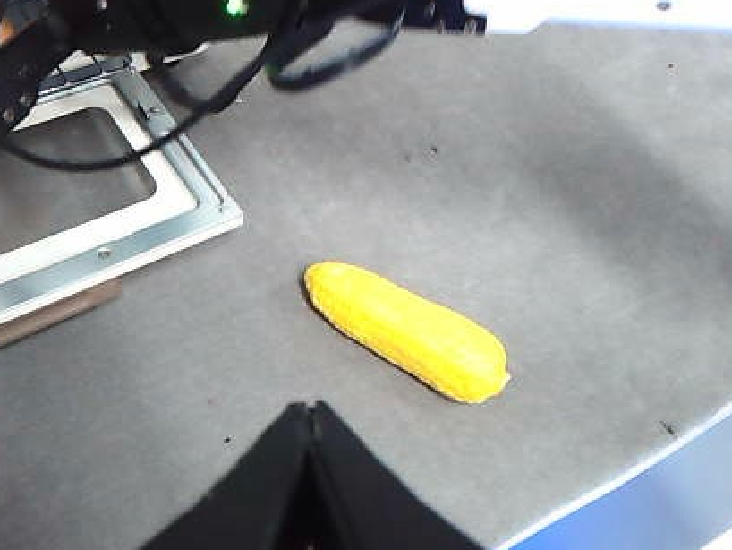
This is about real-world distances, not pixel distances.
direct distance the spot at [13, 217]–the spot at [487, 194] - 32.5 cm
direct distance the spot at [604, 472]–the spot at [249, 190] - 28.6 cm
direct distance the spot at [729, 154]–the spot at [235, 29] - 48.5 cm
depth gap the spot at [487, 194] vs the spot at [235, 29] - 28.1 cm
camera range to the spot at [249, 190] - 55.4 cm
